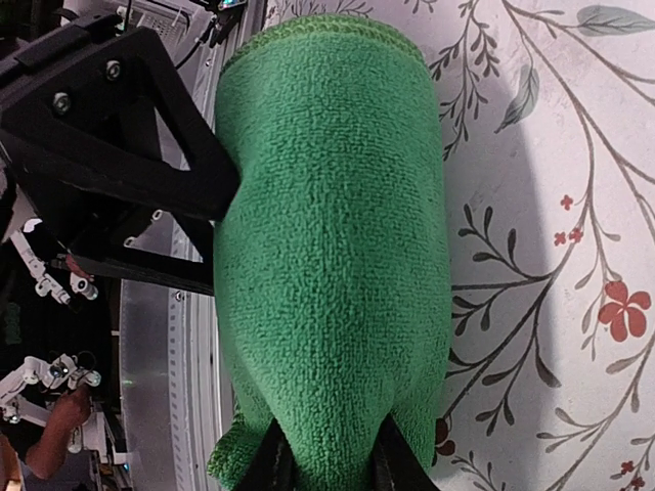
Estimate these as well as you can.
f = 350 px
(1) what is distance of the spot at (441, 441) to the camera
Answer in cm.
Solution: Approx. 9.9 cm
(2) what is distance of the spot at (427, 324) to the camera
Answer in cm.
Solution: Approx. 8.2 cm
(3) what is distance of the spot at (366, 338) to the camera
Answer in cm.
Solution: Approx. 7.0 cm
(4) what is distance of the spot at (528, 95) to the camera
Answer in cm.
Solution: Approx. 9.3 cm
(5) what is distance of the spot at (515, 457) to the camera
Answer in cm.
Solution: Approx. 7.9 cm
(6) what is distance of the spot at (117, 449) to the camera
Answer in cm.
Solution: Approx. 52.6 cm
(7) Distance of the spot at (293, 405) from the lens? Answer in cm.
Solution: Approx. 6.7 cm
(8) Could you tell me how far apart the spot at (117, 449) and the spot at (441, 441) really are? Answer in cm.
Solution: Approx. 72.0 cm
